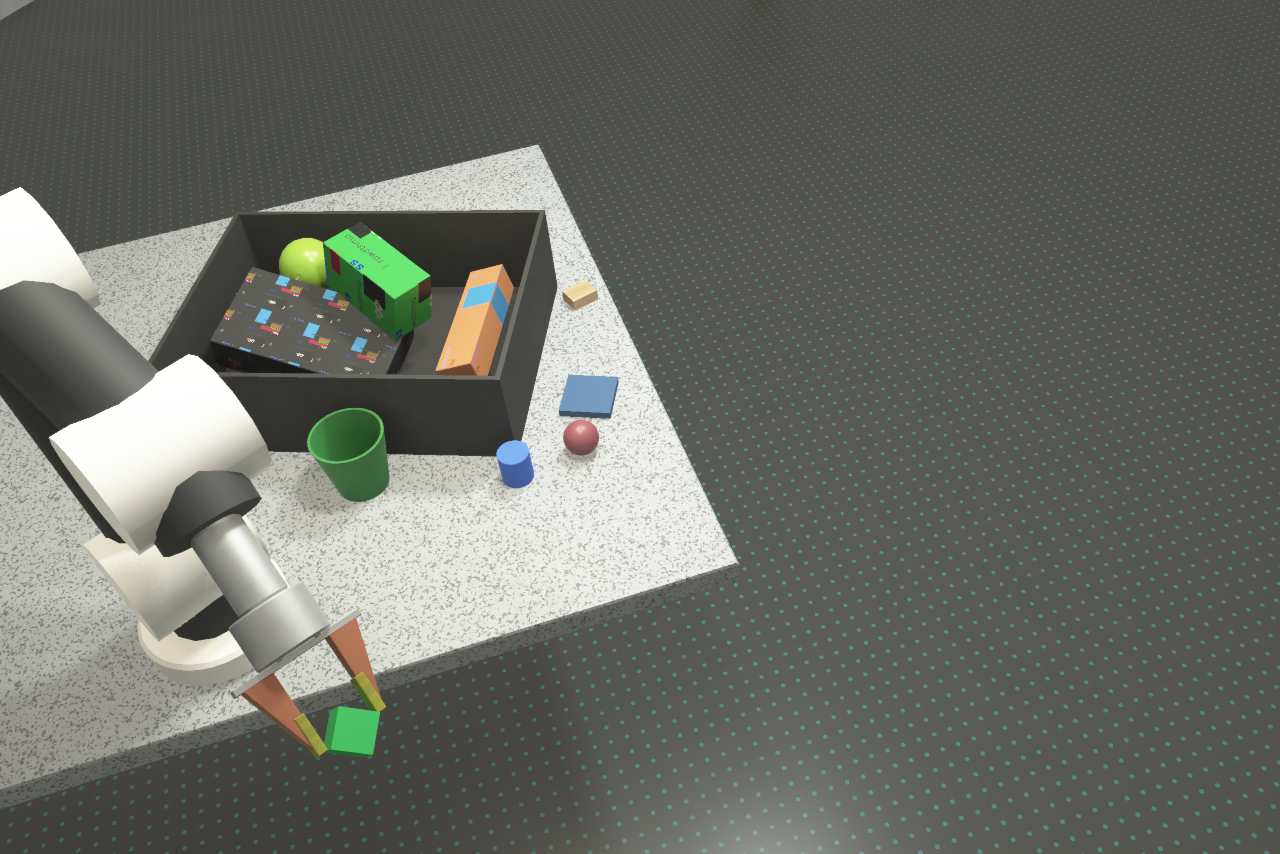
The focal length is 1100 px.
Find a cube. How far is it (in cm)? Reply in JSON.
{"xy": [351, 731], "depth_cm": 84.7}
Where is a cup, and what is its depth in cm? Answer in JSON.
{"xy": [348, 443], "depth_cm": 121.7}
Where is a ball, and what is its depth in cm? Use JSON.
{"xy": [581, 437], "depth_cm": 119.7}
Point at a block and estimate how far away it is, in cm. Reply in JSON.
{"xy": [580, 295], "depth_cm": 139.6}
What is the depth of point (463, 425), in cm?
120.2
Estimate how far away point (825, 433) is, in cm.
220.9
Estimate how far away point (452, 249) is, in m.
1.401
